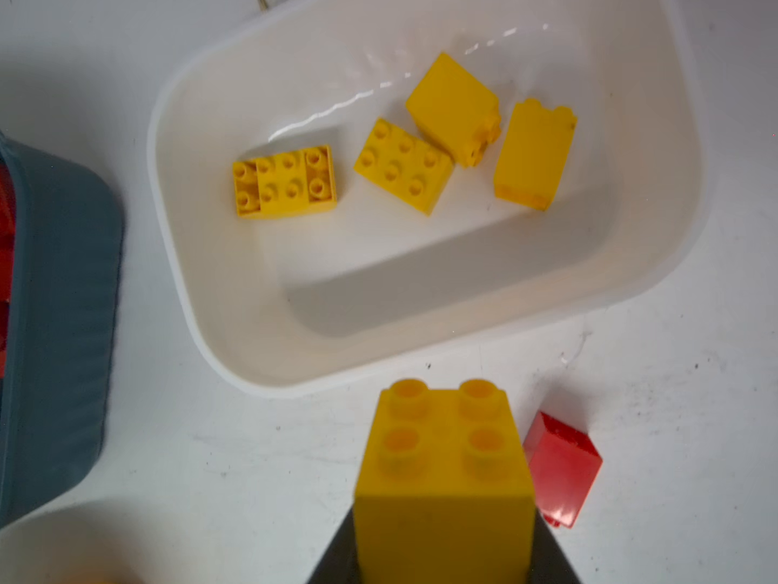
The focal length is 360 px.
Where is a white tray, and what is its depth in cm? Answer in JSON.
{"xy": [228, 324], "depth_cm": 19.4}
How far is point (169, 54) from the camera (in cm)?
25.1
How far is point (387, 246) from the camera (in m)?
0.23
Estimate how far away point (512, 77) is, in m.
0.21
